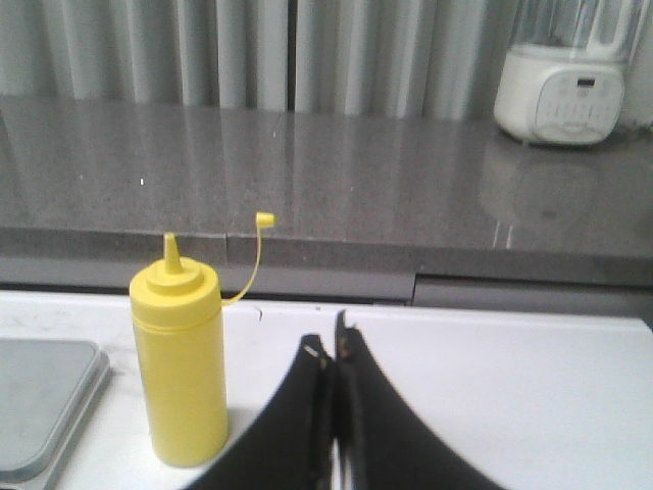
The white appliance at (561, 94): less than 170 cm from camera?
Yes

Point (519, 347): more than 90 cm from the lens or not?
No

Can you tell how far point (551, 90) is from the camera (cm)?
89 cm

How far away from the viewer does point (637, 264) sit (cm)?
58 cm

Say the depth of point (305, 50). (in cm)
109 cm

Find how much deeper point (148, 87) is than point (443, 398) in this image. (in cm)
64 cm

how far away is point (455, 64) from the camera in this shot
(in cm)
111 cm

